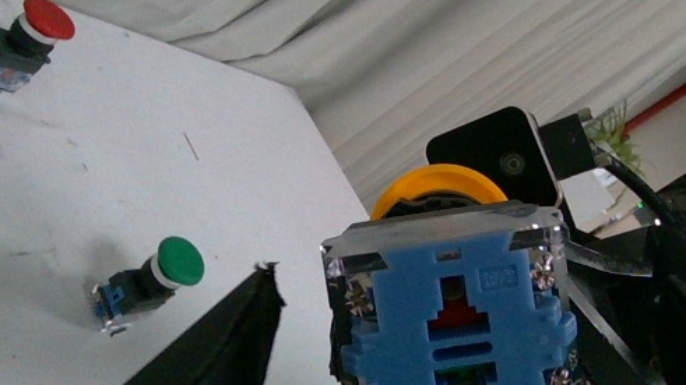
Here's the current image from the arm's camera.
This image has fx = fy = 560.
Which of the blue-labelled block at (407, 363) or the red-capped button at (48, 18) could a straight wire from the camera reach using the shorter length?
[1] the red-capped button
[2] the blue-labelled block
[2] the blue-labelled block
If a laser pointer held at the blue-labelled block at (407, 363) put its dot on the red-capped button at (48, 18), in which direction across the image was it shining, right or left?
[1] left
[2] right
[1] left
Applying a synthetic depth-of-field filter focused right near the lens, which would lose less detail, the blue-labelled block at (407, 363) or the red-capped button at (48, 18)?
[1] the red-capped button
[2] the blue-labelled block
[2] the blue-labelled block
In a copy of this image mirrored left-to-right, is the blue-labelled block at (407, 363) to the left or right of the red-capped button at (48, 18)?
[1] right
[2] left
[2] left
